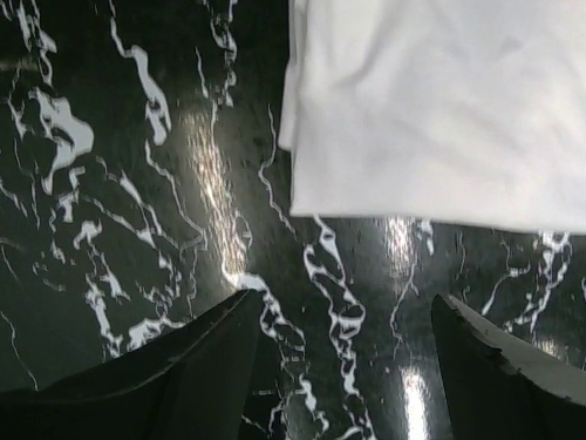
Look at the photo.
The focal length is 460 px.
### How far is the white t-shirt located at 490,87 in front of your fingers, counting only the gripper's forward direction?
~14.6 centimeters.

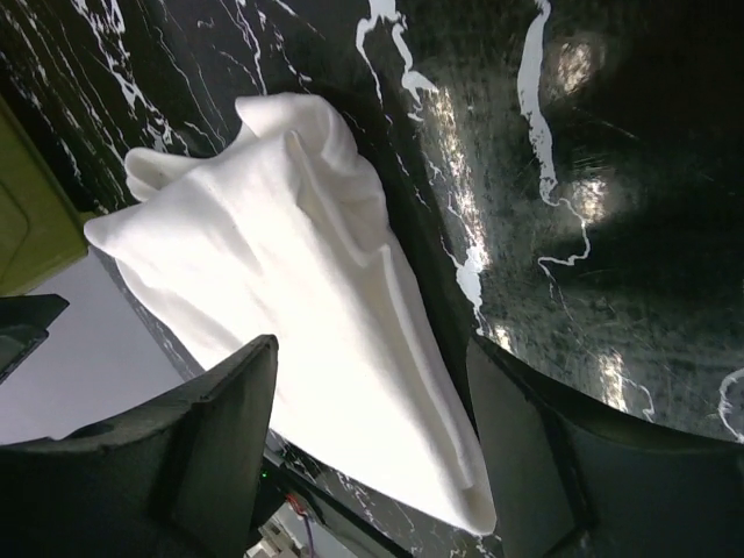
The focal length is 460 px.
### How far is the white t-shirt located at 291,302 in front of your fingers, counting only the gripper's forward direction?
~4.3 centimeters.

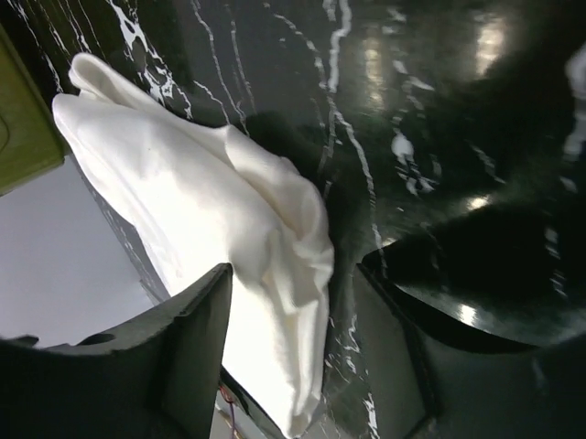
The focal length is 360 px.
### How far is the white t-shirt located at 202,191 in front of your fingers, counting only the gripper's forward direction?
~3.0 centimeters.

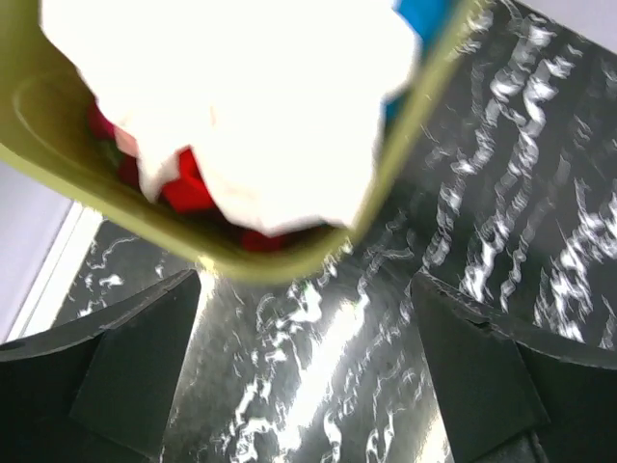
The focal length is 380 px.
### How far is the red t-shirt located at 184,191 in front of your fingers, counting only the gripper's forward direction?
~13.2 centimeters.

